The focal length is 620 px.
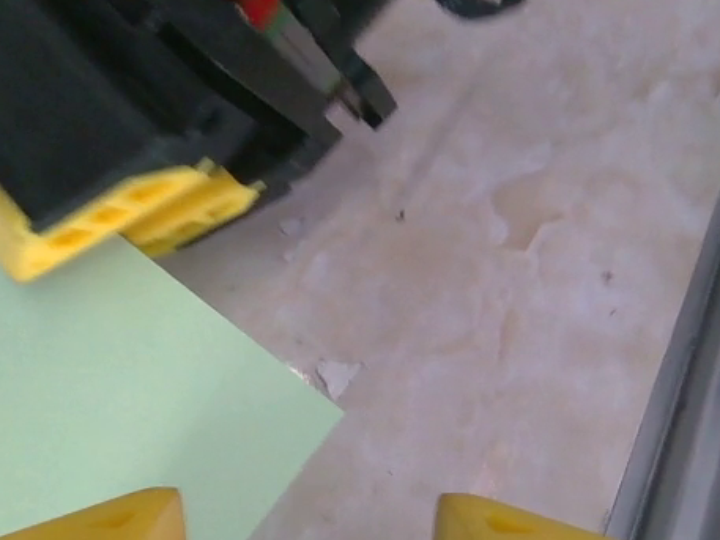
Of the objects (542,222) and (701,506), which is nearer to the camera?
(701,506)

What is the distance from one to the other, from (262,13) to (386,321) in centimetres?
12.8

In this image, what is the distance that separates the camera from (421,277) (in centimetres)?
23.1

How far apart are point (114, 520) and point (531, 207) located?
218mm

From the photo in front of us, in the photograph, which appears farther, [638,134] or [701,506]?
[638,134]

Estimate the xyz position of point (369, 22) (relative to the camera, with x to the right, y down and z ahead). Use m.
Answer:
(0.002, -0.057, 0.145)

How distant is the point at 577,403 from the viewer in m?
0.226

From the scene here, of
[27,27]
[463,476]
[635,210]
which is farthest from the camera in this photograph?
[635,210]

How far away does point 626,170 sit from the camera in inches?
11.22

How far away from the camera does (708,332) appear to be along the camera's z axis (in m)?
0.257

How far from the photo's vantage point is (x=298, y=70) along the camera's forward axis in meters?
0.128

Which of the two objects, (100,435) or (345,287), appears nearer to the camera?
(100,435)

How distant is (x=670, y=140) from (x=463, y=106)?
0.103m

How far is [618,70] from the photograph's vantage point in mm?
315

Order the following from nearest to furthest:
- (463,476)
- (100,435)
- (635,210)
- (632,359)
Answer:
(100,435)
(463,476)
(632,359)
(635,210)

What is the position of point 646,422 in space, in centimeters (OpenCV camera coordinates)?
(10.3, 5.5, 23.0)

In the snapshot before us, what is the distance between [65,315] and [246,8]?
0.094 meters

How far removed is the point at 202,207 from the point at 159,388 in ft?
0.155

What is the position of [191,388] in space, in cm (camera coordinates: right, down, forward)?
(-4.1, 2.9, 14.7)

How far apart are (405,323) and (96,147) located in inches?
5.16

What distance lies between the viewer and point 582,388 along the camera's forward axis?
229mm

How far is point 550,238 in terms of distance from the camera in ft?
0.840

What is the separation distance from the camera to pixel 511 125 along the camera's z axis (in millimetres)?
278
